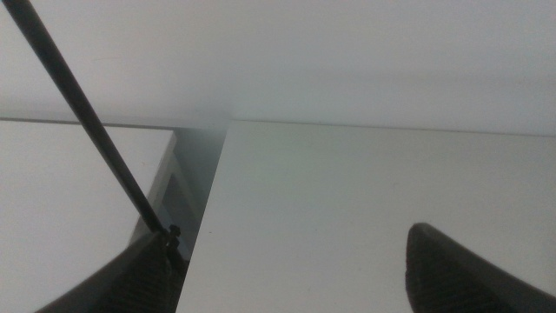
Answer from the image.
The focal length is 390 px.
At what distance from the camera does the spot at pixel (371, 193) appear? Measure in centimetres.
Somewhere near 59.8 cm.
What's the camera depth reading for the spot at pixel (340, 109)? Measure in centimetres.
65.7 cm, roughly.
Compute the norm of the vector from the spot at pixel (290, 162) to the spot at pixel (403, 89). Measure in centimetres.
Roughly 21.0 cm in a straight line.
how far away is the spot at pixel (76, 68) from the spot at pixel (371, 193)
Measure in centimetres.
~51.6 cm
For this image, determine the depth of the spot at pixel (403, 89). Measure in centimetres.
60.8 cm or so.
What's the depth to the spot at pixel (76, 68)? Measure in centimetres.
It's 65.1 cm away.
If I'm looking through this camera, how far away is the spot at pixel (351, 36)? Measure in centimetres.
Around 54.7 cm.
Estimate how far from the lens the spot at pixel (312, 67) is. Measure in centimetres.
59.5 cm, roughly.
